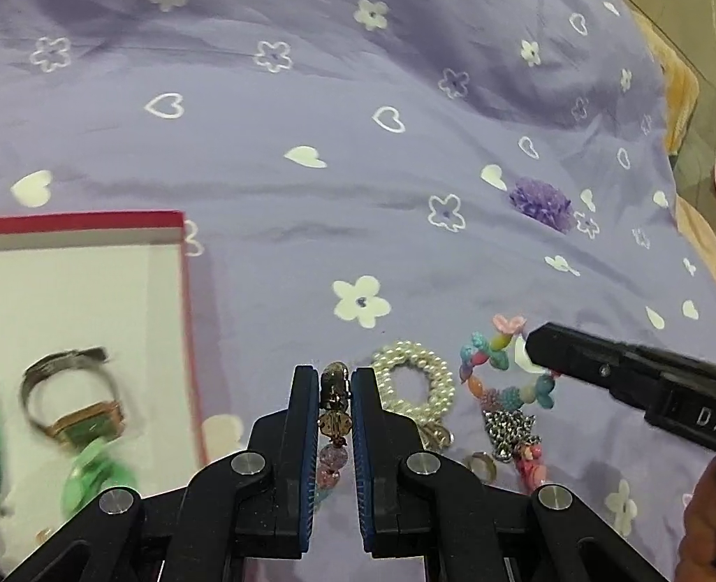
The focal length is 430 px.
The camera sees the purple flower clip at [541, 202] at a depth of 18 inches.
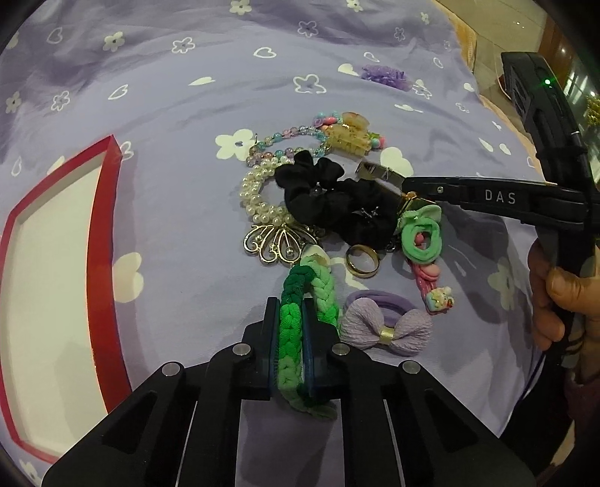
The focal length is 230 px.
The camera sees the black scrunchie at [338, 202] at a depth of 5 inches.
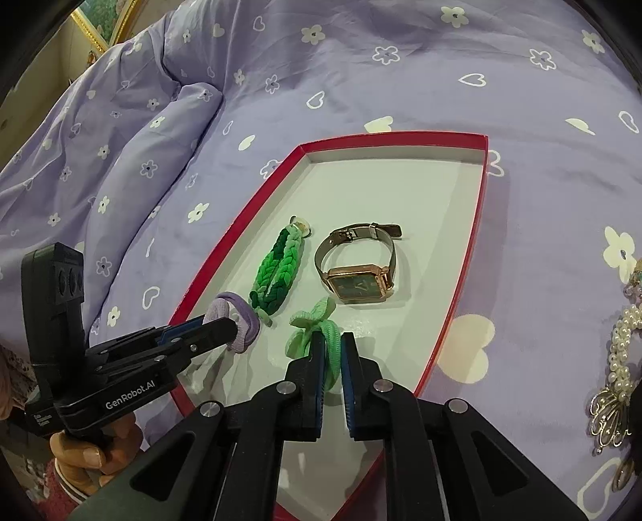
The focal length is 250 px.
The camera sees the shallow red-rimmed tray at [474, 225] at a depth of 5 inches.
